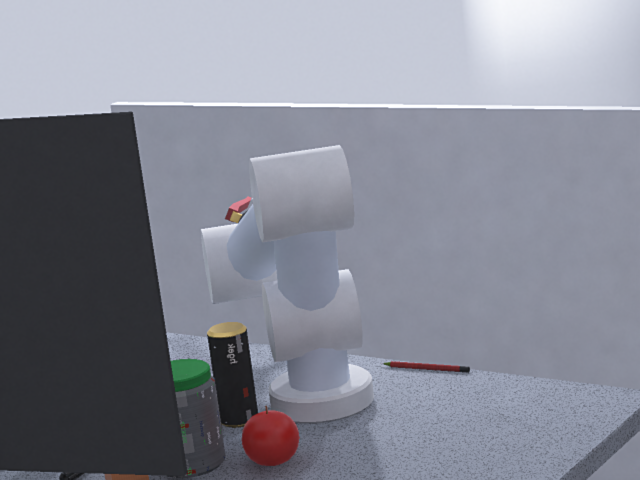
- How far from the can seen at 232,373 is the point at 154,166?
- 94 centimeters
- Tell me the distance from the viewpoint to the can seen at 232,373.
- 206 centimeters
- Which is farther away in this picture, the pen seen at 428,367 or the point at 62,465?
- the pen seen at 428,367
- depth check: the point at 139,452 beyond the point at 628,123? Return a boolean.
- false
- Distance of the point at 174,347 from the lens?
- 244 centimeters
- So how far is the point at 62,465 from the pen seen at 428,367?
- 70 centimeters
